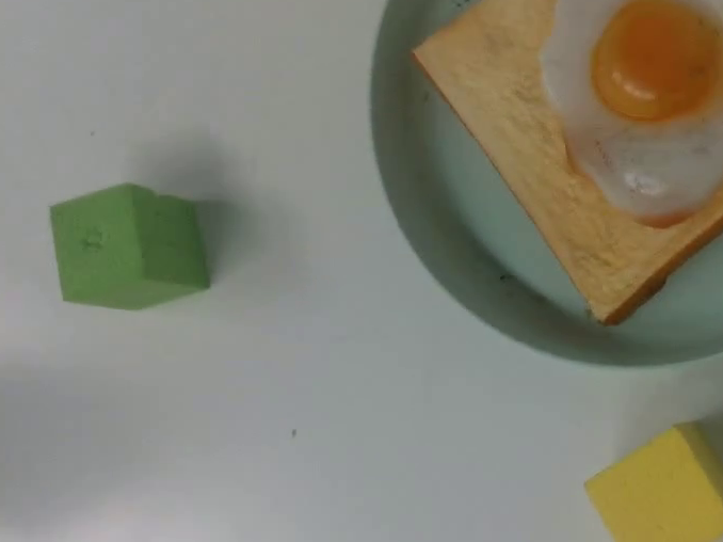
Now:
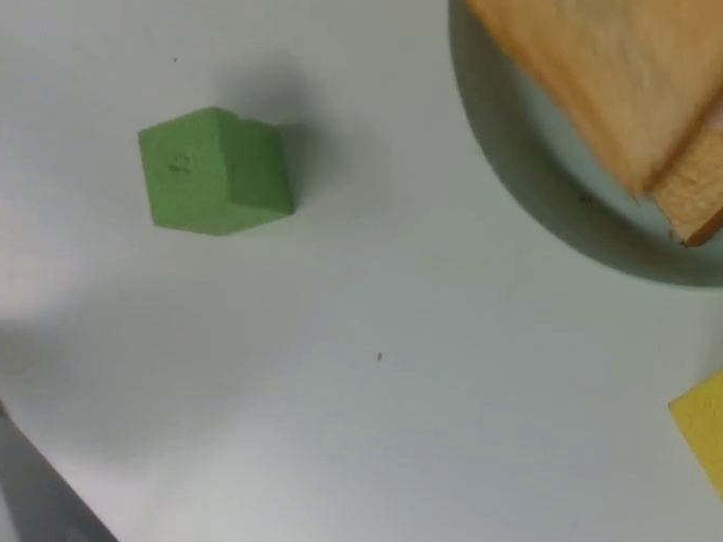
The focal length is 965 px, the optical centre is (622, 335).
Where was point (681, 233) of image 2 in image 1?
[598, 312]
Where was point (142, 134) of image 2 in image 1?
[53, 209]
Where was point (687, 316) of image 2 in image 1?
[605, 394]
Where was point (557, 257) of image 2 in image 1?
[476, 335]
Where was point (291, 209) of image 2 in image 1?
[206, 285]
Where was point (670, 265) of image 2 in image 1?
[588, 344]
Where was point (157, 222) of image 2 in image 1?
[67, 297]
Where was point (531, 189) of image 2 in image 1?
[451, 268]
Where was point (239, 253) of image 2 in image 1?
[151, 328]
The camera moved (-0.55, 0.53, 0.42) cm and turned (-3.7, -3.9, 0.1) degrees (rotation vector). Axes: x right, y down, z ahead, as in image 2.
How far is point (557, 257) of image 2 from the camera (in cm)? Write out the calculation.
Same point in image 1: (476, 335)
Lens distortion: small
Without the rotation = (476, 335) rotated by (3.7, 3.9, -0.1) degrees = (542, 273)
Disparity in y = 273 − 257 = 16 px
Pixels from centre = 273 − 335 = -62 px
Depth = (focal length × move down − pixels from centre × move ahead) / disparity = (965 × 0.53 − (-62) × 0.42) / 16 = (511.45 − (-26.04)) / 16 = 537.49 / 16 = 33.6 cm
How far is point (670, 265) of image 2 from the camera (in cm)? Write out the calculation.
Same point in image 1: (588, 344)
Lens distortion: small
Without the rotation = (588, 344) rotated by (3.7, 3.9, -0.1) degrees = (654, 282)
Disparity in y = 282 − 265 = 17 px
Pixels from centre = 282 − 335 = -53 px
Depth = (focal length × move down − pixels from centre × move ahead) / disparity = (965 × 0.53 − (-53) × 0.42) / 17 = (511.45 − (-22.26)) / 17 = 533.71 / 17 = 31.4 cm
